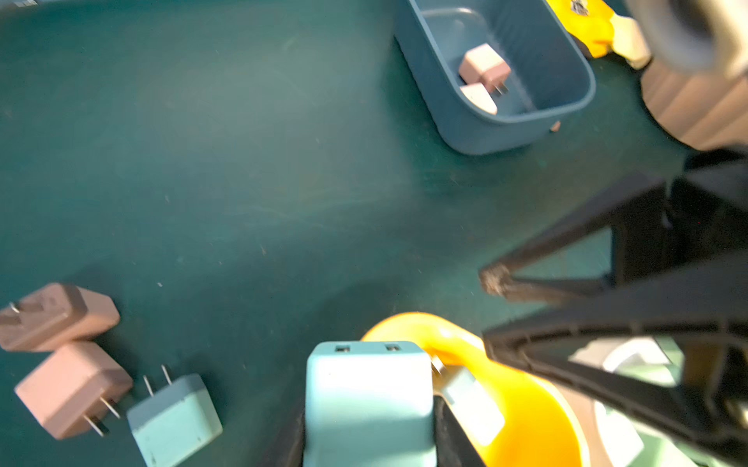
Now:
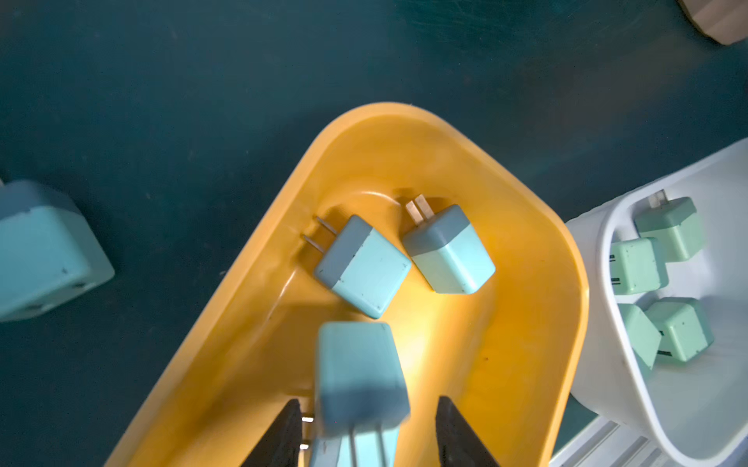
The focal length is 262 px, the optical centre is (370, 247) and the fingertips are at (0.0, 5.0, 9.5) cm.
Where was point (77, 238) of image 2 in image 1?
[205, 410]
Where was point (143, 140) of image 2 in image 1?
[243, 326]
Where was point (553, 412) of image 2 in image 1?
out of view
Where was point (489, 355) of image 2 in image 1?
out of view
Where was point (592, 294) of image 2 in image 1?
[593, 451]
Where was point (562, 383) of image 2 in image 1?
out of view
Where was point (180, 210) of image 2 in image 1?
[262, 375]
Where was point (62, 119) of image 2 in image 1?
[199, 320]
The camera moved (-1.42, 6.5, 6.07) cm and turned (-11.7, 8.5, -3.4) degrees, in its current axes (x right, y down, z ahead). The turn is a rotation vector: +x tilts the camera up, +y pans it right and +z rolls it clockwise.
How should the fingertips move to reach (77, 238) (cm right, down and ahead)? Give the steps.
Same point in image 1: (205, 410)
Lens distortion: small, but non-square pixels can throw off triangulation
Estimated depth ≈ 12.1 cm
Right of the camera = (x − centre x) × depth ÷ focal length = (77 − 370) × 12.1 ÷ 262 = -13.5 cm
Down from the camera = (y − centre y) × depth ÷ focal length = (238 − 247) × 12.1 ÷ 262 = -0.4 cm
From the fingertips = (right, down, depth) − fingertips = (-13.5, -0.4, 12.1) − (0.0, 5.0, 9.5) = (-13.5, -5.4, 2.6) cm
If I closed now, would that point be between the fingertips? no
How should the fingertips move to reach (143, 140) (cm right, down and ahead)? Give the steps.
Same point in image 1: (243, 326)
Lens distortion: small, but non-square pixels can throw off triangulation
Estimated depth ≈ 14.2 cm
Right of the camera ≈ -12.3 cm
Down from the camera ≈ -5.5 cm
From the fingertips = (right, down, depth) − fingertips = (-12.3, -5.5, 14.2) − (0.0, 5.0, 9.5) = (-12.3, -10.5, 4.7) cm
If I closed now, would that point be between the fingertips? no
